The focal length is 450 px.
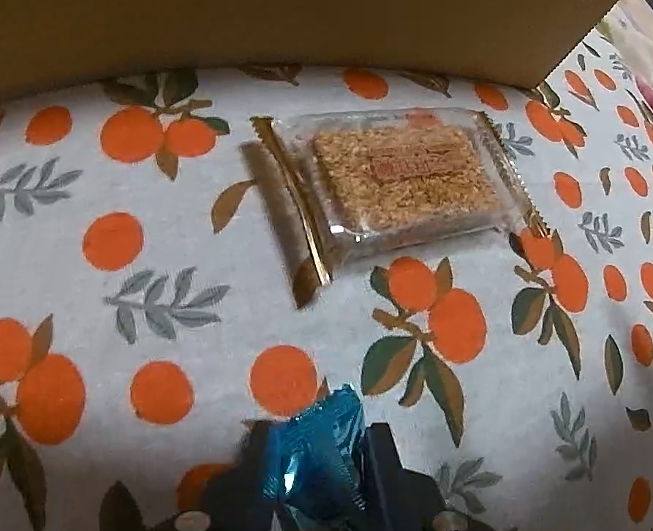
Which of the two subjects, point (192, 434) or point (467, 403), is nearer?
point (192, 434)

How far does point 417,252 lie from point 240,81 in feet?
0.328

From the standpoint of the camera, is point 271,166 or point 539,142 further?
point 539,142

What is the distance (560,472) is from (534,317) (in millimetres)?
63

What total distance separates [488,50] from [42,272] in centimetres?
21.0

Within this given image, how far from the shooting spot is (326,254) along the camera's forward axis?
0.447 feet

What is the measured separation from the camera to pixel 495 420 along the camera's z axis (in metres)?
0.146

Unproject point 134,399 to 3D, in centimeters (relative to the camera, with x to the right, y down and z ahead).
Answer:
(-5.7, 3.8, 11.9)

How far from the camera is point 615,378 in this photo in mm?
169

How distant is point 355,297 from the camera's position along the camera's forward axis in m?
0.150

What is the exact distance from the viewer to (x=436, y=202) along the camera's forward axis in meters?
0.151

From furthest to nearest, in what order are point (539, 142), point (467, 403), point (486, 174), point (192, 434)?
point (539, 142) > point (486, 174) > point (467, 403) > point (192, 434)

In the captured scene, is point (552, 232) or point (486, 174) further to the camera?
point (552, 232)

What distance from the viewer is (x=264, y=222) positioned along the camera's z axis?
0.152 metres

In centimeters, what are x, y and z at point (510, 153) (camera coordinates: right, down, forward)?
(8.8, -5.6, 20.0)

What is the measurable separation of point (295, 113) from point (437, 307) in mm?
94

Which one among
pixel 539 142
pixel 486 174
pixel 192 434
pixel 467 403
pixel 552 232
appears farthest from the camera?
pixel 539 142

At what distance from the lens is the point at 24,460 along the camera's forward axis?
102 millimetres

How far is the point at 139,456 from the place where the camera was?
11.3 centimetres

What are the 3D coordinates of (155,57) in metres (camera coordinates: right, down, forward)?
(-0.067, -0.084, 0.156)

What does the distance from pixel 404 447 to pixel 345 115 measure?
12.2 centimetres

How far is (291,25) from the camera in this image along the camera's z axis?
0.159 metres

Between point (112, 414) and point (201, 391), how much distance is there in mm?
28
